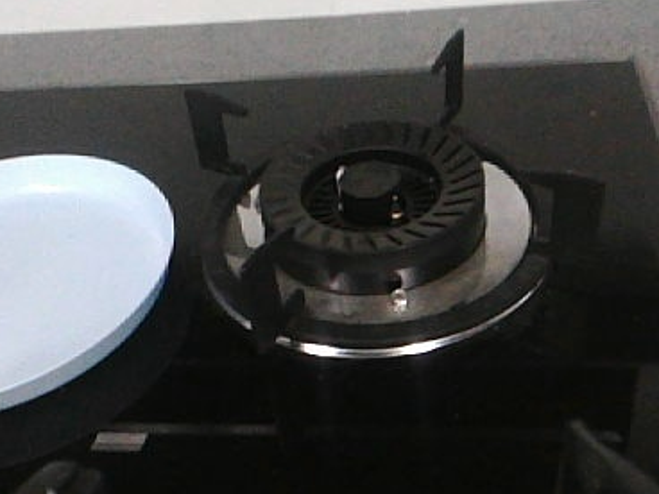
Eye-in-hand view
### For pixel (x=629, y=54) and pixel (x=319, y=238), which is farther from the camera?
pixel (x=629, y=54)

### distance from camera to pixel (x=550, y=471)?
32.7 centimeters

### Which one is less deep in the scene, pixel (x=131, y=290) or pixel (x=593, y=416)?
pixel (x=593, y=416)

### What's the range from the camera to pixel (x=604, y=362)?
36.5 centimeters

